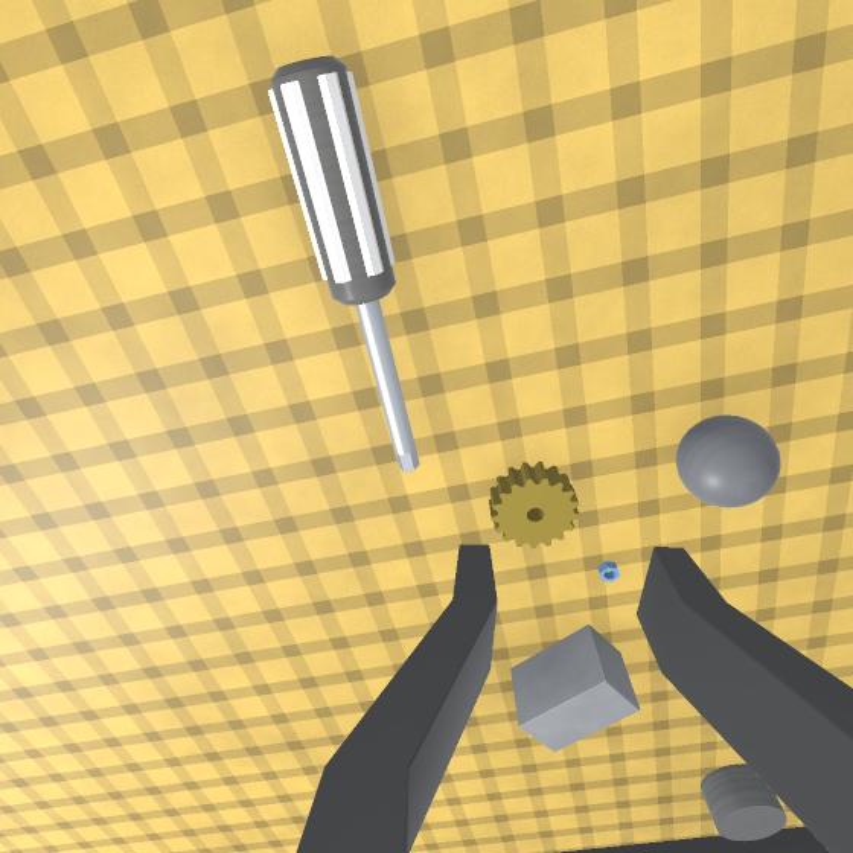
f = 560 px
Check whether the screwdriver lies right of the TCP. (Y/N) N
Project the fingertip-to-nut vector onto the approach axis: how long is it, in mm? About 136 millimeters along the axis.
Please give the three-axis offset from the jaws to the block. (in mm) 47 millimeters to the right, 176 millimeters down and 107 millimeters forward, gripper frame.
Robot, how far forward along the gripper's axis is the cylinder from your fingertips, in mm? 118 millimeters.
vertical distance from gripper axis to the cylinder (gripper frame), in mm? Looks like 301 millimeters down.
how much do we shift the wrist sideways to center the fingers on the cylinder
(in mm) That's 175 millimeters to the right.
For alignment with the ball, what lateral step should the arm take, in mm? Just about 90 millimeters to the right.
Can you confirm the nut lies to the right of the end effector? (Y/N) Y
